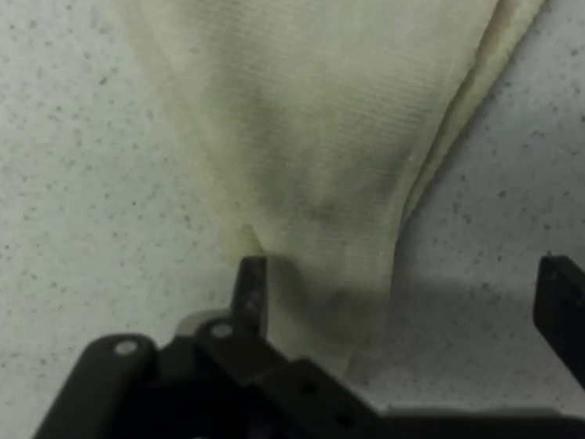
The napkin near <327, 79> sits 15.7cm from the camera.
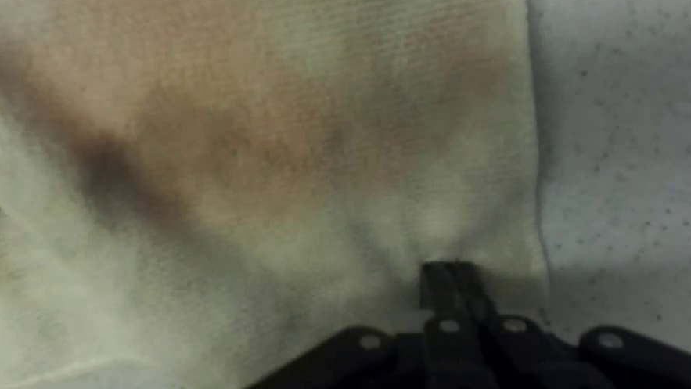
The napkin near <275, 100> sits 14.3cm from the camera.
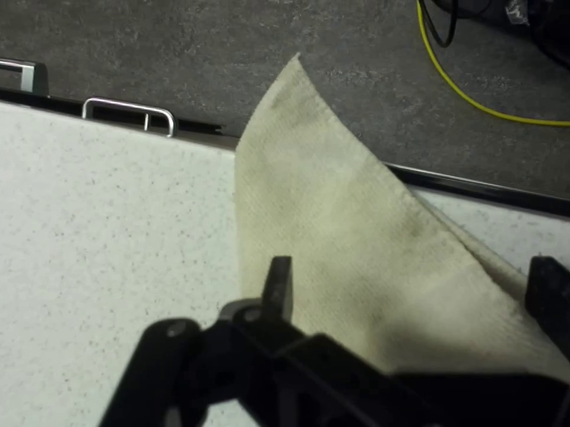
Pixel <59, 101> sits 71.7cm from the camera.
